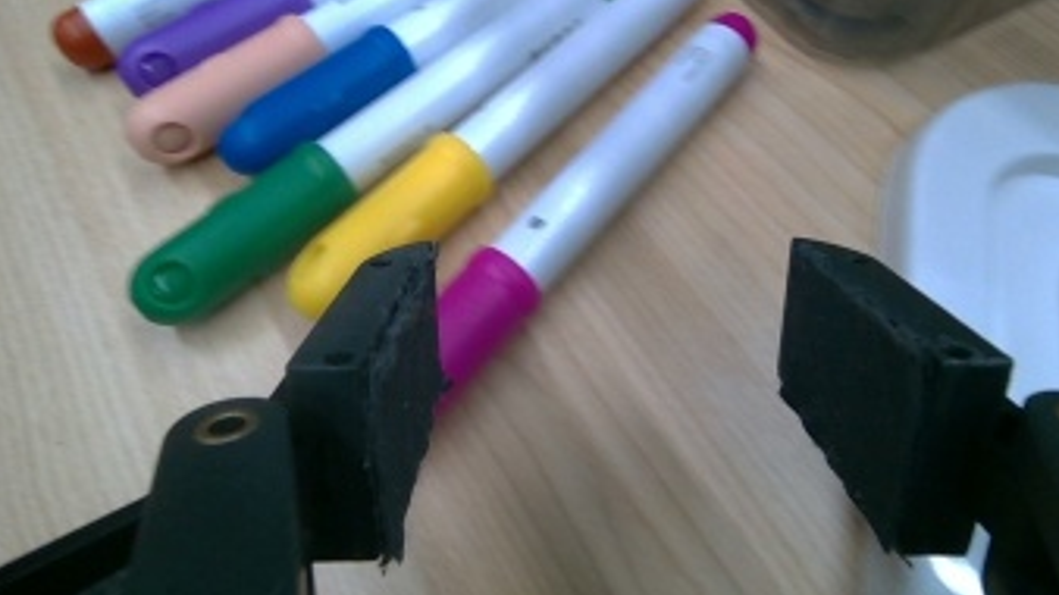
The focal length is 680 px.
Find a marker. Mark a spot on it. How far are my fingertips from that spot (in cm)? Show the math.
Where the fingertips would meet: at (607, 281), depth: about 11.2 cm
Marker: at (418, 201), depth: about 13.9 cm
Forward = object depth - fingertip depth = 13.9 - 11.2 = 2.7 cm
Right of the fingertips: about -3.6 cm
Down from the fingertips: about -1.5 cm
Total distance = sqrt(forward^2 + right^2 + down^2) = sqrt(2.7^2 + (-3.6)^2 + (-1.5)^2) = 4.7 cm
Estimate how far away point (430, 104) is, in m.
0.153
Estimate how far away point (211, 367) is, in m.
0.137
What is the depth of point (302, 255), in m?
0.136
